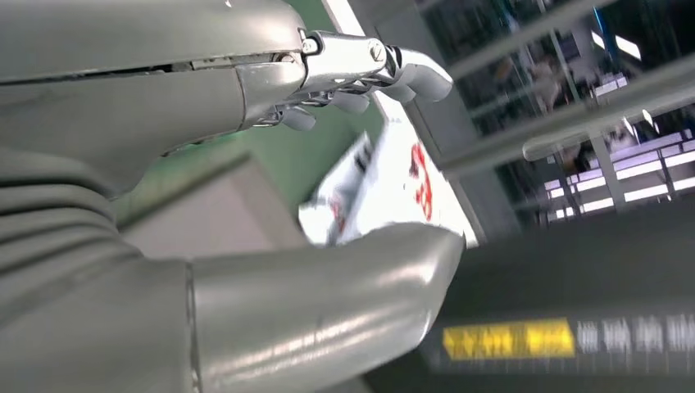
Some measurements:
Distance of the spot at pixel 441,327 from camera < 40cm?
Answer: yes
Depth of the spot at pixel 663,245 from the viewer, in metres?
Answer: Around 0.186m.
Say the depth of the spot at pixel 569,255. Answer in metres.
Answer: Close to 0.210m.
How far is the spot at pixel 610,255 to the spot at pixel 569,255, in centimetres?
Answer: Somewhere around 2.0cm.
